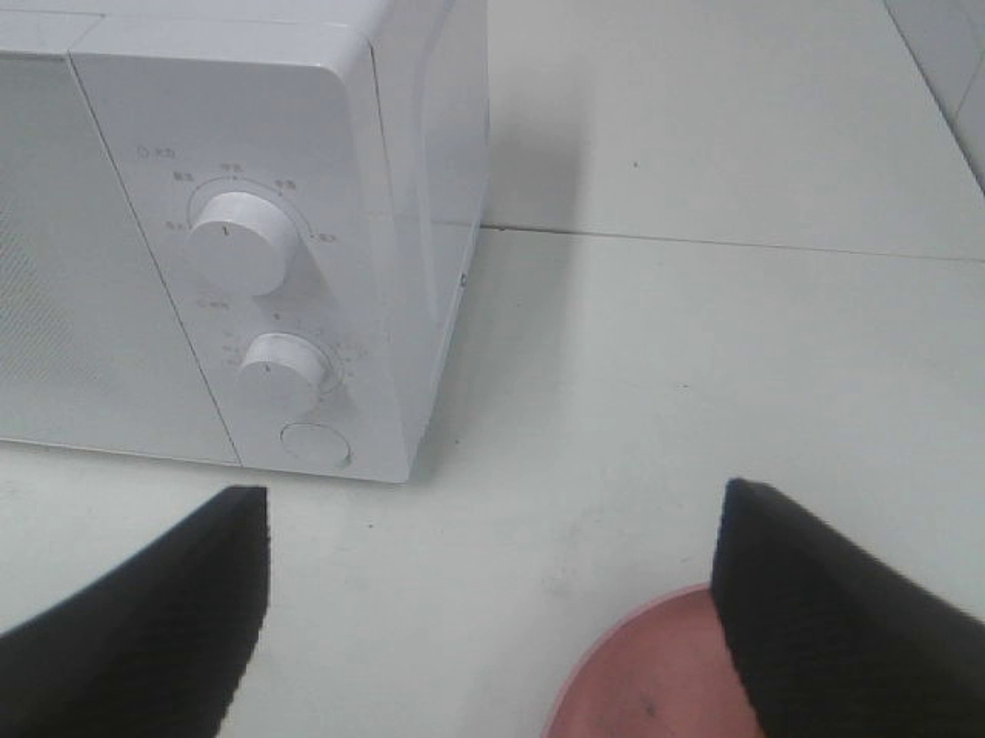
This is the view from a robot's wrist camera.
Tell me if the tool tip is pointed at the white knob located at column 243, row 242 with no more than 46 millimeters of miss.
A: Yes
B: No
B
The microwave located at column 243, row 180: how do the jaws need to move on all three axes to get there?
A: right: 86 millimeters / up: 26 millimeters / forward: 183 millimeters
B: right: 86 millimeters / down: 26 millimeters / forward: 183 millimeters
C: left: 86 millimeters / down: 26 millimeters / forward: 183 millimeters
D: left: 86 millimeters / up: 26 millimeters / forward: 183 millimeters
D
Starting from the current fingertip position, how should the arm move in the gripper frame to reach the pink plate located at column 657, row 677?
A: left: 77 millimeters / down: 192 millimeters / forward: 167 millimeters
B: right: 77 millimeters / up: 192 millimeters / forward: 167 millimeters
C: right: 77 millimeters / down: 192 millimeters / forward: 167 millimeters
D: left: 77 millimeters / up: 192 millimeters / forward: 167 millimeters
C
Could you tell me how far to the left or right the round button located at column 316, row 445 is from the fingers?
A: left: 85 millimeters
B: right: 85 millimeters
A
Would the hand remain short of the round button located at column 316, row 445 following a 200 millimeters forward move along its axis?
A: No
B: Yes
B
